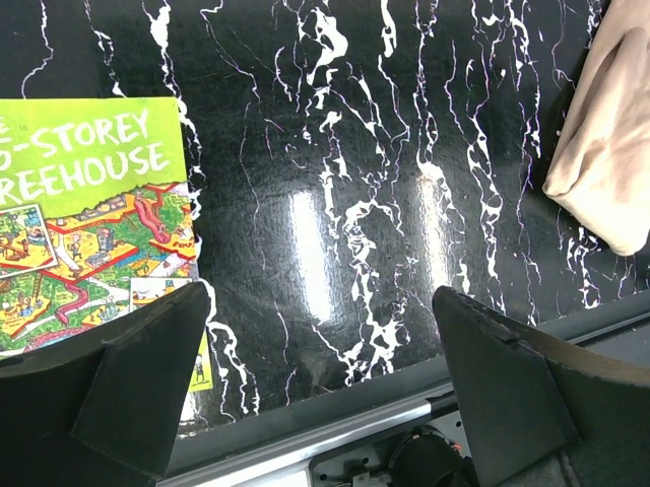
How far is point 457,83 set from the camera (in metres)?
0.35

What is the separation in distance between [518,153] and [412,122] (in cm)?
12.2

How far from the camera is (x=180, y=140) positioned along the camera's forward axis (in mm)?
252

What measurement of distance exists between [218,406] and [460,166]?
11.57 inches

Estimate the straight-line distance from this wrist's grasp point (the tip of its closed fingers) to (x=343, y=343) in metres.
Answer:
0.20

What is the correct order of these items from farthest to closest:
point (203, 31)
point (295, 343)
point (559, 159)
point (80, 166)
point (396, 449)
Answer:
1. point (559, 159)
2. point (396, 449)
3. point (295, 343)
4. point (203, 31)
5. point (80, 166)

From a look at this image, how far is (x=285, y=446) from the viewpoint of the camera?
1.094 feet

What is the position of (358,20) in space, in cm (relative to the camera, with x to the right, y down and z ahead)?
(2.6, -18.4, 31.8)

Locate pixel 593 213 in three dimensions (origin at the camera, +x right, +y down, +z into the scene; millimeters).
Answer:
(264, -33, 387)

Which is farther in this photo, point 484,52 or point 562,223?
point 562,223

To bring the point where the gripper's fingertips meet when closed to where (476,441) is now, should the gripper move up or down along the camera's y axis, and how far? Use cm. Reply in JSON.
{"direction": "down", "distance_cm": 3.7}

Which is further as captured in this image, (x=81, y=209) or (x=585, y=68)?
(x=585, y=68)

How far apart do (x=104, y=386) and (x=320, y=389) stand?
279 millimetres

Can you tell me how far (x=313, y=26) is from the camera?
1.004ft

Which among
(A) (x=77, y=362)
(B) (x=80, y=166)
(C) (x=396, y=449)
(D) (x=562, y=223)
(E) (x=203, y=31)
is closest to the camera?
(A) (x=77, y=362)

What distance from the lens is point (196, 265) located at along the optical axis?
10.53 inches

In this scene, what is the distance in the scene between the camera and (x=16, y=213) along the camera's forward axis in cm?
23.1

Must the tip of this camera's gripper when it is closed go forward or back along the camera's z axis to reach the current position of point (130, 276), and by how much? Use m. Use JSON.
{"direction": "forward", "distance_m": 0.106}

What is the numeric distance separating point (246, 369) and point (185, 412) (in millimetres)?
55

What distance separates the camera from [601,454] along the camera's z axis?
0.213ft

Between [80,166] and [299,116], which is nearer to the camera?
[80,166]

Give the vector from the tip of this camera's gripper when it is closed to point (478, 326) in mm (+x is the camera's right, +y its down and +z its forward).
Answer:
(46, 3, -36)

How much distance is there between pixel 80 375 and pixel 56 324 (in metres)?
0.21

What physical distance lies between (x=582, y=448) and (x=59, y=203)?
27.4cm

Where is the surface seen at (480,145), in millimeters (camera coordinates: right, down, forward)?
(145, -96, 370)

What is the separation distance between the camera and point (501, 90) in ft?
1.22

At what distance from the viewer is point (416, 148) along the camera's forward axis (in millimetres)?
347
